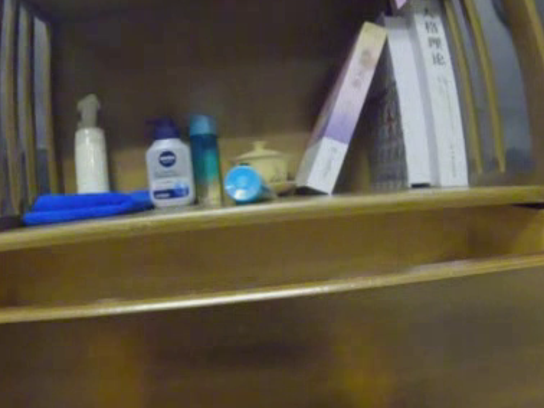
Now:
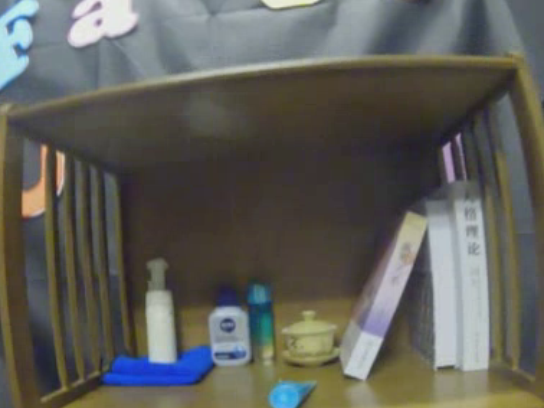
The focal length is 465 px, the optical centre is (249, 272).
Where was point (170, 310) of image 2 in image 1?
[102, 148]
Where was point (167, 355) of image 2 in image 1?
[99, 191]
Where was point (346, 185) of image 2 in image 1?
[292, 23]
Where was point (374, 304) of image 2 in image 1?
[335, 111]
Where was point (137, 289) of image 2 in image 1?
[66, 137]
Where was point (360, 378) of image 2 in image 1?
[324, 191]
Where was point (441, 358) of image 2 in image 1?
[413, 175]
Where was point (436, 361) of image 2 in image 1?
[408, 179]
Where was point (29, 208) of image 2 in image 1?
out of view
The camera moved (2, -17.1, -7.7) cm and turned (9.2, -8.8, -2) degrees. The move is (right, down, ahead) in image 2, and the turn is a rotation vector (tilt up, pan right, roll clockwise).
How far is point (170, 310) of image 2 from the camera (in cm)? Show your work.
Match in image 1: (102, 148)
Lens distortion: too large to triangulate
Estimated depth ≈ 74.1 cm
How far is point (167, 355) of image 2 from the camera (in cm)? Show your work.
Match in image 1: (99, 191)
Lens distortion: too large to triangulate
Estimated depth ≈ 72.3 cm
